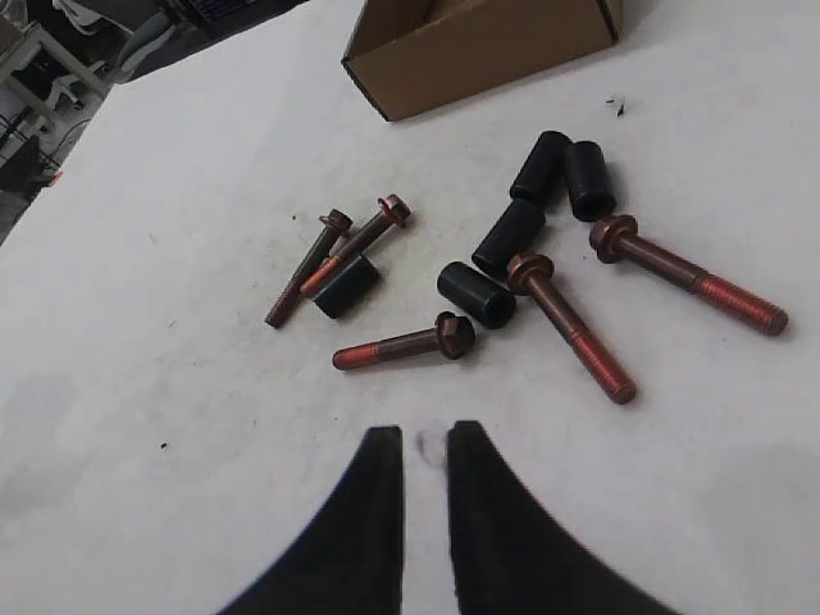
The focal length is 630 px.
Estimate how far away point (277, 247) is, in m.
0.363
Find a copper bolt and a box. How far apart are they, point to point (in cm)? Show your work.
Copper bolt: pixel (337, 223), depth ≈ 33.5 cm
Box: pixel (419, 54), depth ≈ 33.8 cm
Difference in the image plane ≈ 10.1 cm
Depth difference = 33.8 − 33.5 = 0.3 cm
Straight-line distance = √(difference in the image plane² + depth difference²) = √(10.1² + 0.3²) = 10.1 cm
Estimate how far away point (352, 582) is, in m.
0.071
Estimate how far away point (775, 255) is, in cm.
21.1
